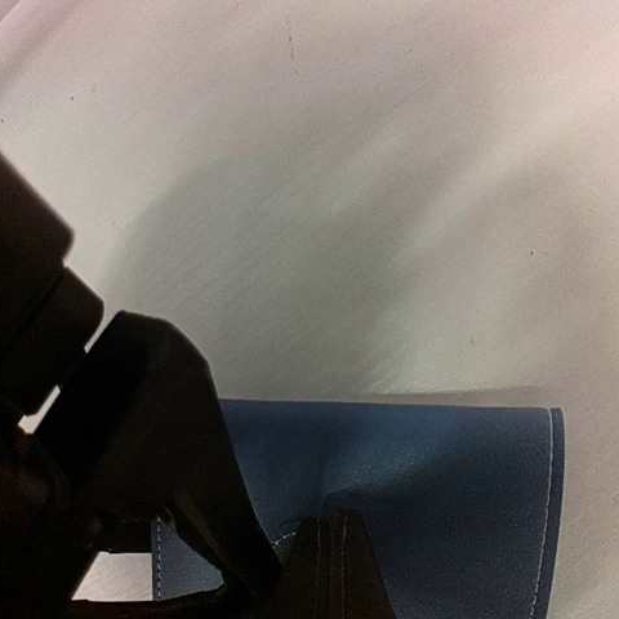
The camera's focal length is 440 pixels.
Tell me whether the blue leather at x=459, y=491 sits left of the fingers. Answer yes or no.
No.
